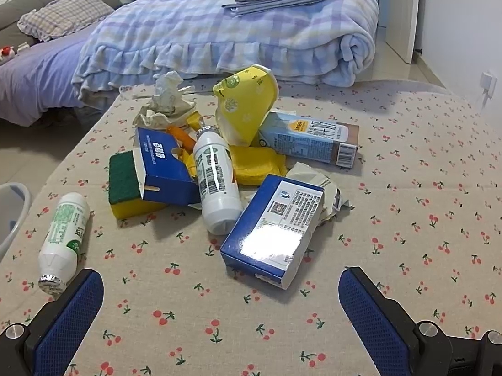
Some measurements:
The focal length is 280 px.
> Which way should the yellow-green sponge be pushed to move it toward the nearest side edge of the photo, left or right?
left
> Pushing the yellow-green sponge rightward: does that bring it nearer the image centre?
yes
